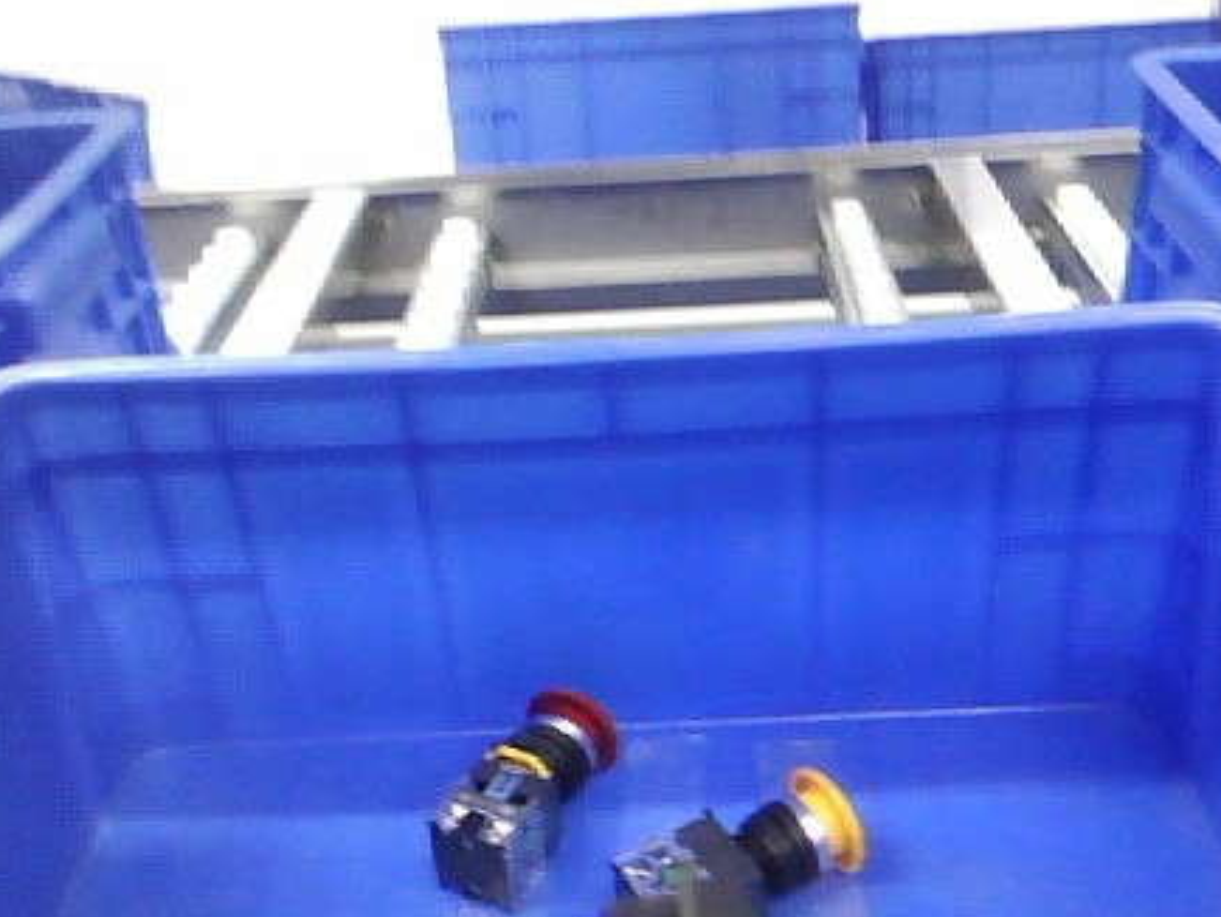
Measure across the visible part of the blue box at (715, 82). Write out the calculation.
Actual size ≈ 41.6 cm
Edges: (451, 98), (858, 74)
Size in the image = √((858 - 451)² + (98 - 74)²) = 408 px
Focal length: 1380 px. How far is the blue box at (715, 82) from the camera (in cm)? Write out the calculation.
Distance from the camera = focal length × actual size / size in the image = 1380 × 41.6 / 408 = 140.7 cm
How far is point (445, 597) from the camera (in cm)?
50.8
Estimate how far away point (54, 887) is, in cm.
47.8
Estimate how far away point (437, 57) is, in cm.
141.9
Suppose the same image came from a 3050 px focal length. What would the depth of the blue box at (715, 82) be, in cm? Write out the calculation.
Distance from the camera = focal length × actual size / size in the image = 3050 × 41.6 / 408 = 311.0 cm
